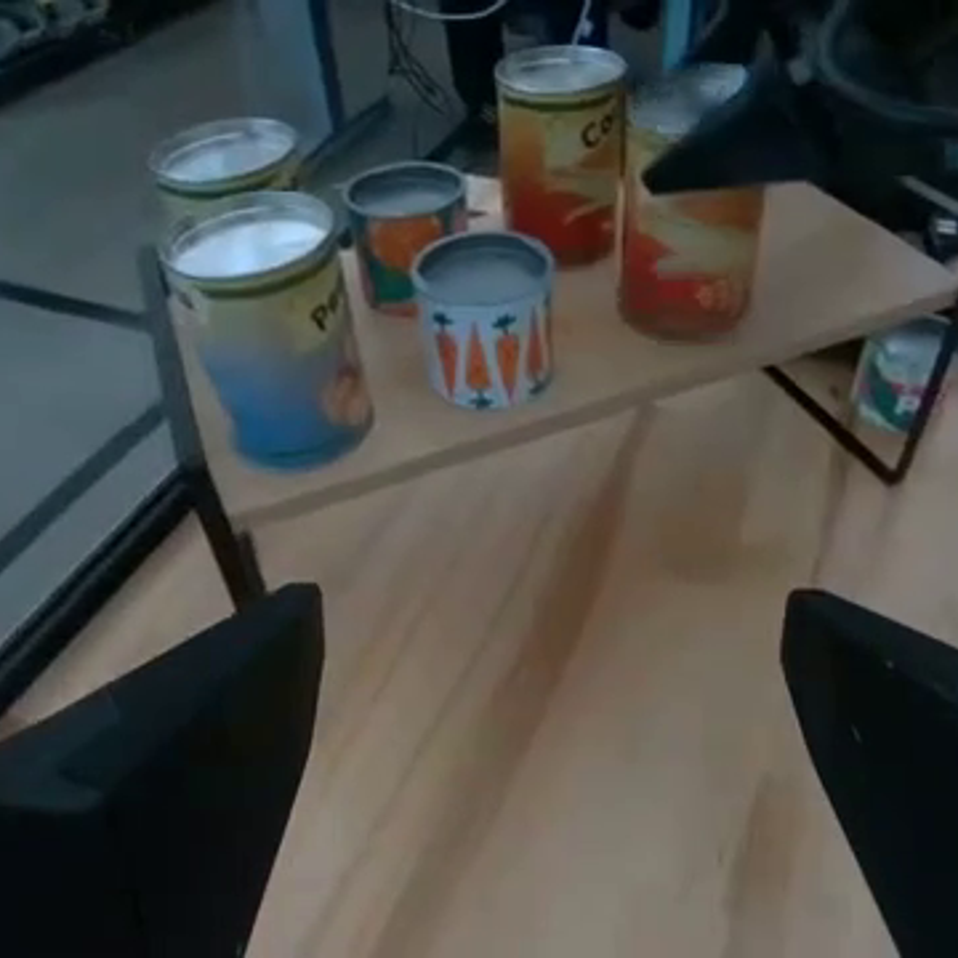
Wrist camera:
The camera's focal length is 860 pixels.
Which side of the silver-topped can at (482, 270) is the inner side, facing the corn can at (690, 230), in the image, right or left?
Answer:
right
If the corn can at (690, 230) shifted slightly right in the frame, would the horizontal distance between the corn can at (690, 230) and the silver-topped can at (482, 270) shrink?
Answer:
no
